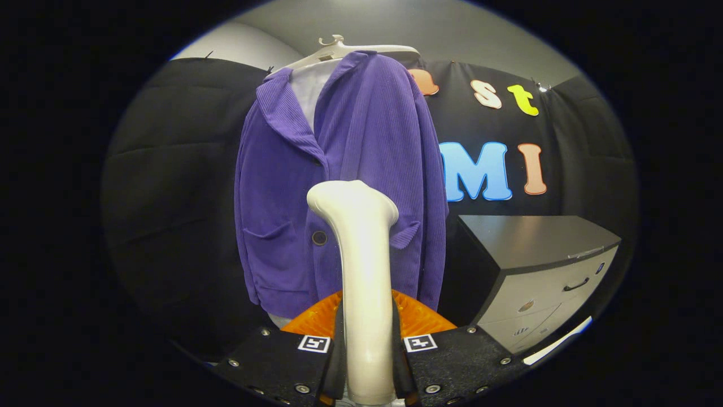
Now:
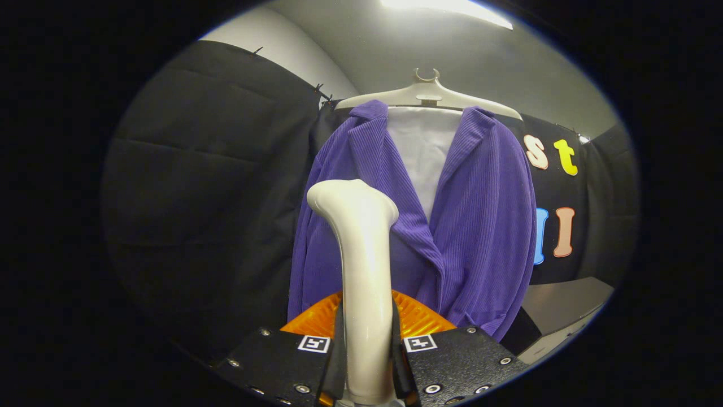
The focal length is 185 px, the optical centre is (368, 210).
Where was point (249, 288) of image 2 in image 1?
[232, 256]
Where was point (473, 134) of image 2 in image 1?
[345, 66]
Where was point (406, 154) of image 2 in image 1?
[301, 96]
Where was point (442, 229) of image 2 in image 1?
[322, 136]
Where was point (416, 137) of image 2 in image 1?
[309, 83]
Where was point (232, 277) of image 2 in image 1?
[215, 248]
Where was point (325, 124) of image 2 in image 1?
hidden
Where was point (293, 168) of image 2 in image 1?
hidden
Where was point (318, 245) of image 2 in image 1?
[246, 174]
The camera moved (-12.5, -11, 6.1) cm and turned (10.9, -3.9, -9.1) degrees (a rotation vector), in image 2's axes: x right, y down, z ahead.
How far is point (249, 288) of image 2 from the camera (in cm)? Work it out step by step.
In image 1: (232, 256)
Lens distortion: too large to triangulate
Estimated depth ≈ 61.5 cm
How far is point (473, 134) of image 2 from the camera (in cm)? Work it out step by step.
In image 1: (345, 66)
Lens distortion: too large to triangulate
Estimated depth ≈ 20.5 cm
